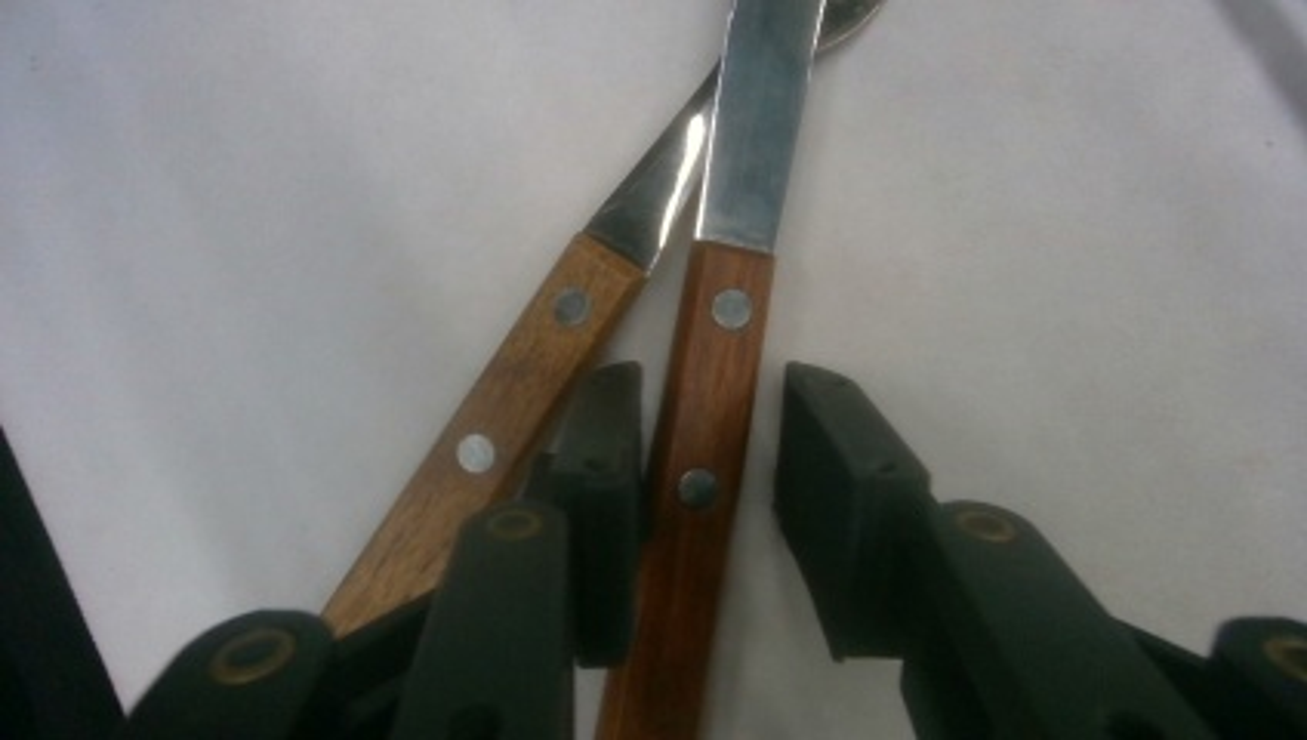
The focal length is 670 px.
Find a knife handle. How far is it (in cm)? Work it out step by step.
Location: (473, 467)
Edges: (447, 423), (521, 473)
Apparent size = sqrt((521 - 447)^2 + (473 - 423)^2) = 89 px
True size: about 1.4 cm
Distance = focal length * true size / apparent size = 670 * 1.4 / 89 = 10.5 cm
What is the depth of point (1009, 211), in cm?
10.9
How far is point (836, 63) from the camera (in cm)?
11.3
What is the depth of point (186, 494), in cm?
11.9
